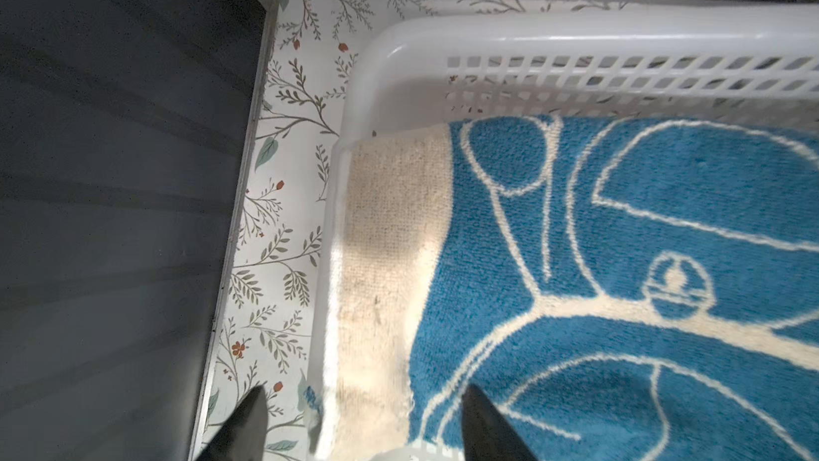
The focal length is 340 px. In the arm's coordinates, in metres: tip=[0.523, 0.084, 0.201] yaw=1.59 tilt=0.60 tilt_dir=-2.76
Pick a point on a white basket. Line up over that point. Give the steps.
White basket: at (746, 65)
Where the gripper would land: (390, 348)
Gap right in the image ≈ 0.155 m
Gap up in the image ≈ 0.116 m
Image right, in the arm's axes = (cos(yaw), sin(yaw)) = (cos(1.59), sin(1.59)) = (-0.019, 1.000)
Image up, in the arm's axes = (-sin(yaw), cos(yaw)) = (-1.000, -0.019)
Move = gap right · image right + gap up · image up = 0.155 · (-0.019, 1.000) + 0.116 · (-1.000, -0.019) = (-0.119, 0.153) m
Target = tip + move = (0.523, 0.084) + (-0.119, 0.153) = (0.404, 0.237) m
Length of the move = √((-0.119)² + 0.153²) = 0.194 m
Lined up before moving (within 0.02 m)? 0.194 ≥ 0.02, so no
